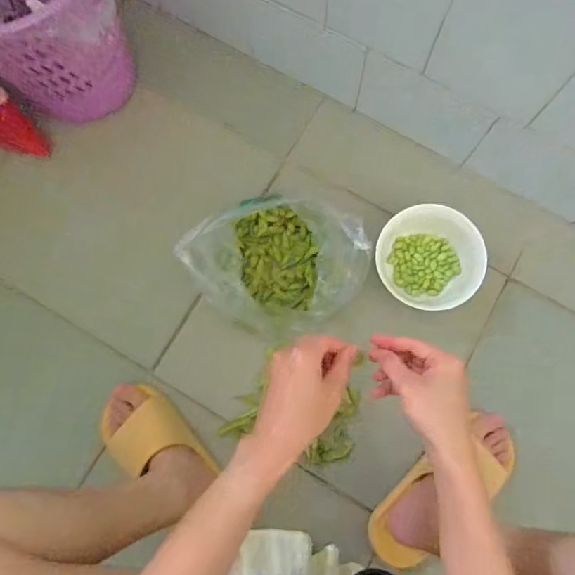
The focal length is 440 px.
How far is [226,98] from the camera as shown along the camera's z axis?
2.446 ft

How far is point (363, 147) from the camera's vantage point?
70.6 centimetres

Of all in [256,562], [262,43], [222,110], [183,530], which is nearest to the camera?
[183,530]

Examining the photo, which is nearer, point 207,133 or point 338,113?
point 338,113

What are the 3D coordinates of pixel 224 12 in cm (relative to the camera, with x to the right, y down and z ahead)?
(-9.7, -42.4, 67.2)

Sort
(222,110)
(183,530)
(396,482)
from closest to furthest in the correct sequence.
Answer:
(183,530)
(396,482)
(222,110)

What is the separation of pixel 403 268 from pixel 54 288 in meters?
0.64

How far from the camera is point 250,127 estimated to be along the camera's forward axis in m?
0.76

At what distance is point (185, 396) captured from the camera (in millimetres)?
652

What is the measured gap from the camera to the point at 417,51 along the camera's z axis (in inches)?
23.79

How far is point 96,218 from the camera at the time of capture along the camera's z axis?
838 millimetres

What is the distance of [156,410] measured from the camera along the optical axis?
24.09 inches

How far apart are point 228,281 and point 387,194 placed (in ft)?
0.98

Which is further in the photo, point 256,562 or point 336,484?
point 336,484

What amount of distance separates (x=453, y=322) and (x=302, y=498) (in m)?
0.33

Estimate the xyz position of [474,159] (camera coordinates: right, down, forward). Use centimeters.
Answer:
(27.2, -18.7, 62.7)

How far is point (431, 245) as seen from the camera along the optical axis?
65.7 centimetres

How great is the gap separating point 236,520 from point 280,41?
64.9cm

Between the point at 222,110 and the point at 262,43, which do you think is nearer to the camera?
the point at 262,43

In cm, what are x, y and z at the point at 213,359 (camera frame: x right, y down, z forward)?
(-10.6, 10.3, 64.5)

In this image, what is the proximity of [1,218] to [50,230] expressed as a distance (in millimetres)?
74

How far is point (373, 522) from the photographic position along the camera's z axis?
61.0cm

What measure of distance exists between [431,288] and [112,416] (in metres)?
0.50
